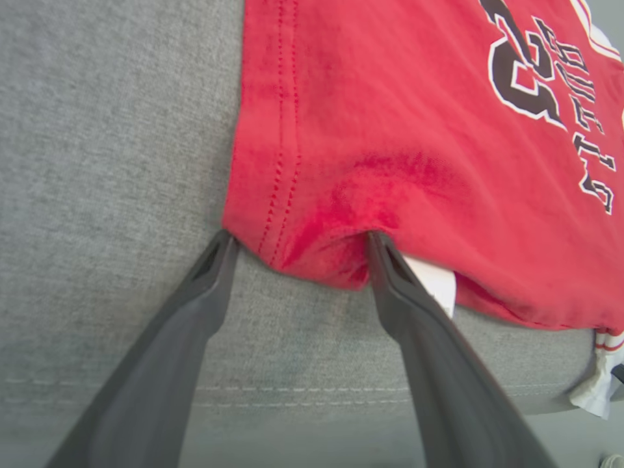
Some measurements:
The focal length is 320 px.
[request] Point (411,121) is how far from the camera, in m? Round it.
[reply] Relative to the camera, point (411,121) sits at a depth of 0.12m.
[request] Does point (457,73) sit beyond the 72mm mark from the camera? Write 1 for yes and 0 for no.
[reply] 1
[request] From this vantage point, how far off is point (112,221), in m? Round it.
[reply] Point (112,221) appears at a camera distance of 0.08m.
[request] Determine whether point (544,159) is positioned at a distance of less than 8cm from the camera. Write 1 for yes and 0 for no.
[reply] 0
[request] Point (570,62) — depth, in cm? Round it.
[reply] Looking through the camera, point (570,62) is about 25cm away.
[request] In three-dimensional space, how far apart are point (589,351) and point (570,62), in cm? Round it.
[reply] A string stretched from point (589,351) to point (570,62) would measure 22cm.
